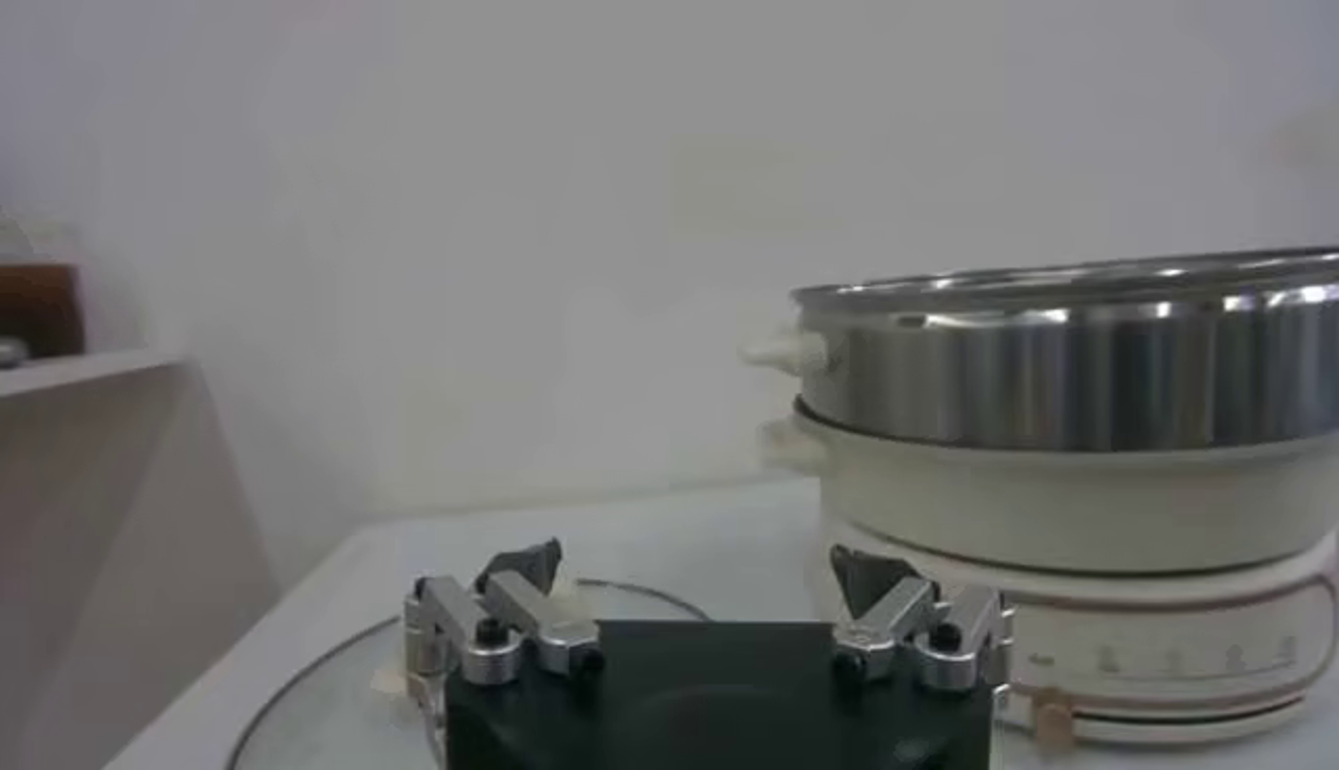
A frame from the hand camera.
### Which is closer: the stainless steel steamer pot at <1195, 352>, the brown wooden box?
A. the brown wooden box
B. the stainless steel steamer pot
B.

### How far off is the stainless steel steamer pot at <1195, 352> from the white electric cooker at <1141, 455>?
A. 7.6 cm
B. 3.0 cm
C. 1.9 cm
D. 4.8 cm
D.

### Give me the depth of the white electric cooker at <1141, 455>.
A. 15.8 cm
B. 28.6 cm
B.

